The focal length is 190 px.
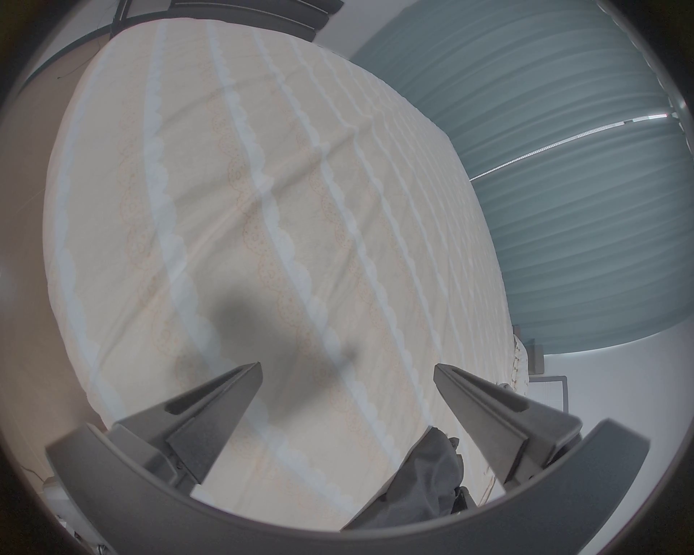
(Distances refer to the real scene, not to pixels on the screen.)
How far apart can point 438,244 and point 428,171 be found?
0.672 ft

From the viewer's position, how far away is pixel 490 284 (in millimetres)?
626

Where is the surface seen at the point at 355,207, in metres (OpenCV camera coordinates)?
(0.009, -0.076, 0.194)

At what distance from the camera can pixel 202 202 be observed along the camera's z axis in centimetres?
10.1

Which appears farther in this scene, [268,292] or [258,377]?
[268,292]

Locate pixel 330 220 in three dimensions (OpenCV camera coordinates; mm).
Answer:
(-14, -54, 170)

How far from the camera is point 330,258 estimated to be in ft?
0.53

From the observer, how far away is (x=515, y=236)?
108.8cm

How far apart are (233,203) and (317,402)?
15.9cm

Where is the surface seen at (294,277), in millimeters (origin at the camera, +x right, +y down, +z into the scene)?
(-39, -1, 137)

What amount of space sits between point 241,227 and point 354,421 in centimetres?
18.3

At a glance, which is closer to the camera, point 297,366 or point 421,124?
point 297,366

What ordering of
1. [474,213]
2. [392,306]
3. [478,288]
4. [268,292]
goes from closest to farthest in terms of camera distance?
[268,292], [392,306], [478,288], [474,213]

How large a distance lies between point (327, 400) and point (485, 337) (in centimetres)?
54.2

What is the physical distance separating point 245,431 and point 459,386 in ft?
0.42

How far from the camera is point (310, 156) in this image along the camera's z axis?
0.545 ft

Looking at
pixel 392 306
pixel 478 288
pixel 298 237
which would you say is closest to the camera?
pixel 298 237

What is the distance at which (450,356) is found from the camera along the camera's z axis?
28.1 cm

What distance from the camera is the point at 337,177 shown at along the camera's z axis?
18.5 centimetres

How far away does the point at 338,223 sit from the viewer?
17.5 cm

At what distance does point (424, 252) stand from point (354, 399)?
225 millimetres

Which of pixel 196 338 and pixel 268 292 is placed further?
pixel 268 292

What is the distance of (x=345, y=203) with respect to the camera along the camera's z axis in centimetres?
18.5
